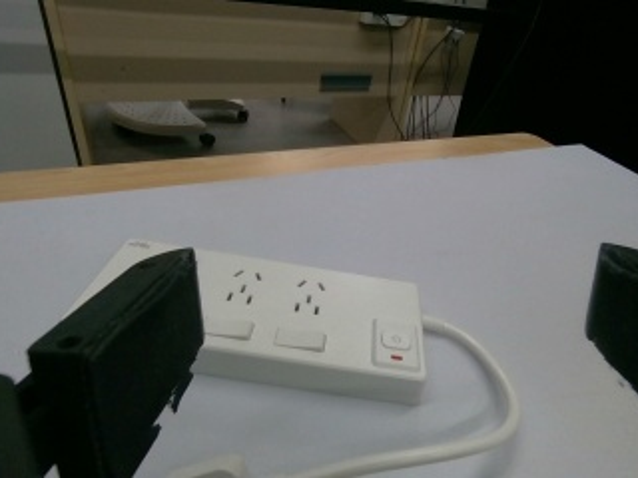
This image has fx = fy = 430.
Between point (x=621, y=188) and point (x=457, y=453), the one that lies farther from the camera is point (x=621, y=188).
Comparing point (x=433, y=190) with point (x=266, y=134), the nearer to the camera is point (x=433, y=190).
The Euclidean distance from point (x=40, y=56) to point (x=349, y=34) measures 912 millimetres.
